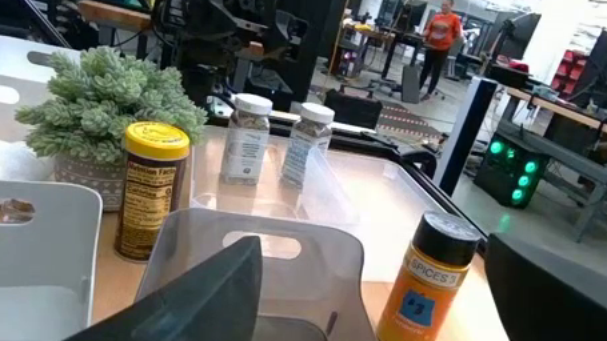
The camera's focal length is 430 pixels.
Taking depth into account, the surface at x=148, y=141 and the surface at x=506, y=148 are three hundred sixty-three centimetres apart.
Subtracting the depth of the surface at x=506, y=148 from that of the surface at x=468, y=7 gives one hundred twenty centimetres.
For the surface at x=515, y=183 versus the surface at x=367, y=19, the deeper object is the surface at x=367, y=19.
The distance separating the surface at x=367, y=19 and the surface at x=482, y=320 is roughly four hundred eighty-three centimetres.
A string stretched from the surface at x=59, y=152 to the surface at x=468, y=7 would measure five hundred seven centimetres.
